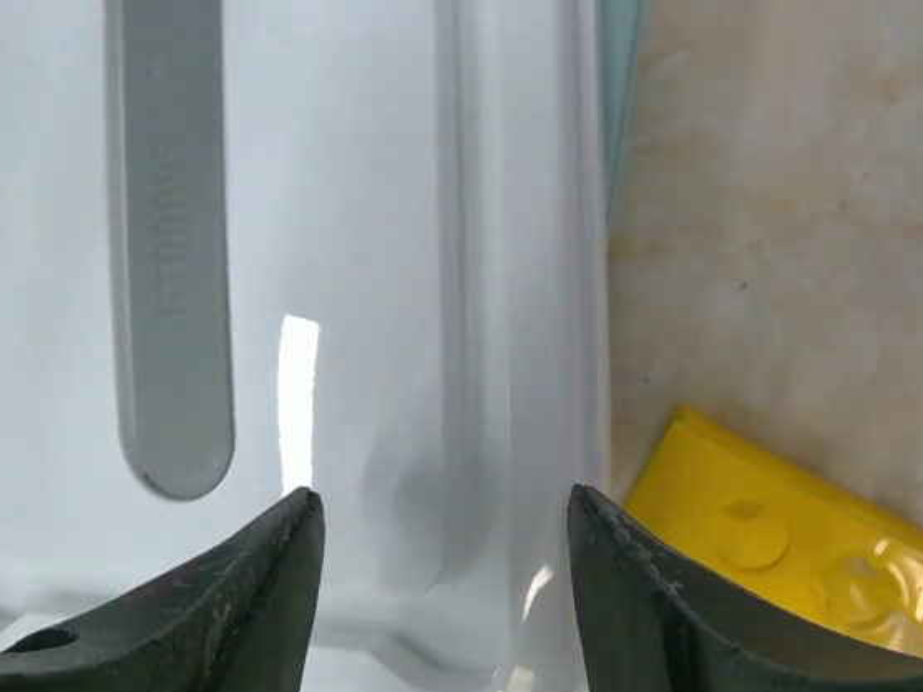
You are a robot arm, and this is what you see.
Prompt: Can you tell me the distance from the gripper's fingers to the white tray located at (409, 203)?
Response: 65 millimetres, roughly.

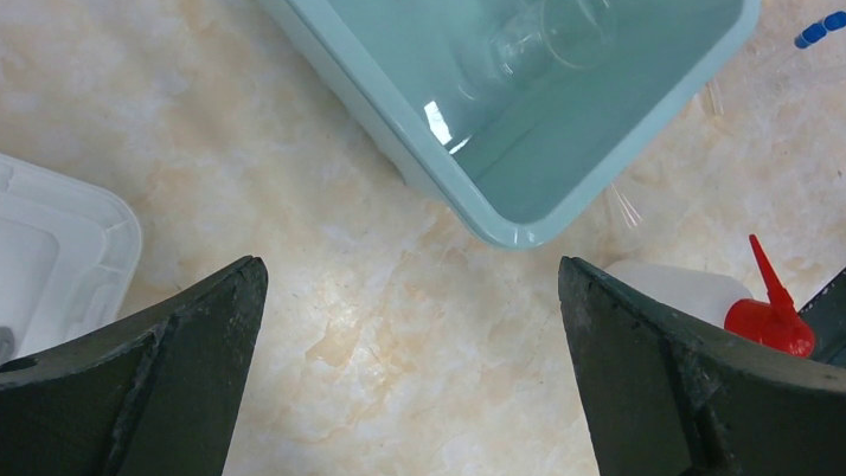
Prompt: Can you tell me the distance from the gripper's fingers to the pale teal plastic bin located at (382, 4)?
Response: 264 millimetres, roughly.

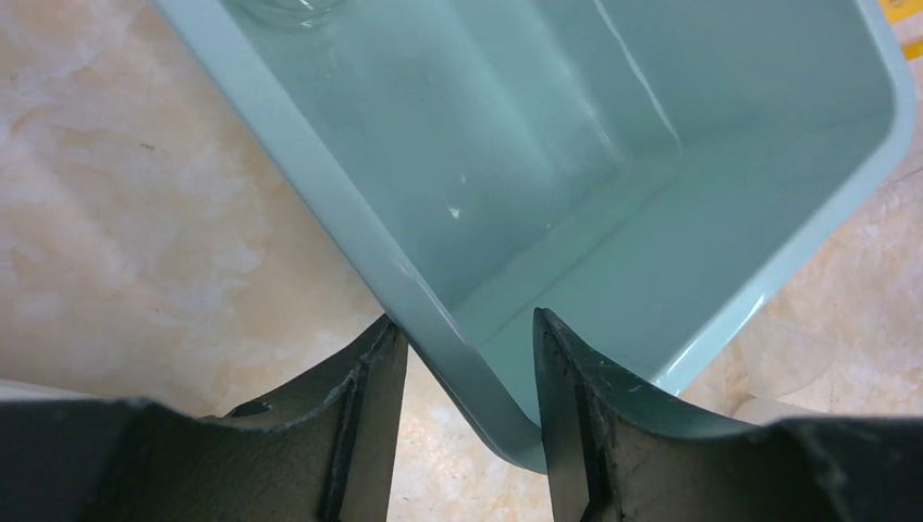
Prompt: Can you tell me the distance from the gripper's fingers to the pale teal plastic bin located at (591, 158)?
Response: 191 millimetres, roughly.

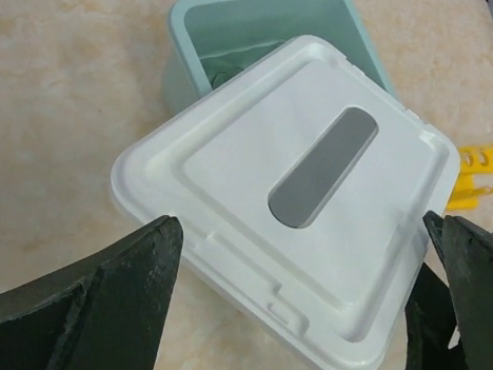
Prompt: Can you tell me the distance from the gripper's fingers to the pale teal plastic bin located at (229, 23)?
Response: 361 millimetres, roughly.

